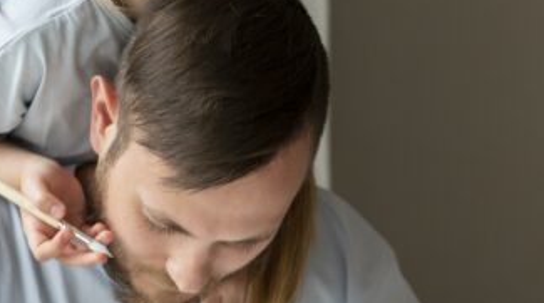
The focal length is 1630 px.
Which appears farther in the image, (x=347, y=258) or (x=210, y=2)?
(x=347, y=258)

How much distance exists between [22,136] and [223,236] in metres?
0.26

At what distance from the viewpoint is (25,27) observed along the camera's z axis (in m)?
1.46

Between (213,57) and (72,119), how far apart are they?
0.66 feet

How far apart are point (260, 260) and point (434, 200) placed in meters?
1.32

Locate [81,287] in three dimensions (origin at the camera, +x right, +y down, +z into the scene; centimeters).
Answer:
(-18, 13, 154)

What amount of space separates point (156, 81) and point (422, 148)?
4.92 feet

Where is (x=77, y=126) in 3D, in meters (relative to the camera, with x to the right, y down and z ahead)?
(-0.18, -0.02, 1.51)

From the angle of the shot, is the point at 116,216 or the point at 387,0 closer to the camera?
the point at 116,216

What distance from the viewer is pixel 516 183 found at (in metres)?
2.86

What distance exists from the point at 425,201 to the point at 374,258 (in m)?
1.18

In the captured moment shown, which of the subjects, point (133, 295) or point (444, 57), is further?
point (444, 57)

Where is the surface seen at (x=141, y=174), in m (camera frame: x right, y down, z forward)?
(-0.11, 0.02, 1.39)

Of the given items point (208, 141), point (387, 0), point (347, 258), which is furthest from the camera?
point (387, 0)

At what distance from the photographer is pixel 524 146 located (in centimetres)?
285

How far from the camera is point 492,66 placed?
9.33ft

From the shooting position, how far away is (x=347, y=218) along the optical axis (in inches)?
66.1

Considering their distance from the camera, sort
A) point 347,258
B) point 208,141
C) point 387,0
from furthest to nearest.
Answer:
point 387,0
point 347,258
point 208,141

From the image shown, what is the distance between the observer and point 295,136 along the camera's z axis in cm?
140

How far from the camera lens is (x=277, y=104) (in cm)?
138

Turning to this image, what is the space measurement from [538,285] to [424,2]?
538mm

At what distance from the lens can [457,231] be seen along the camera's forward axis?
112 inches

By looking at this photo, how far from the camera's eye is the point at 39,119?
149 cm
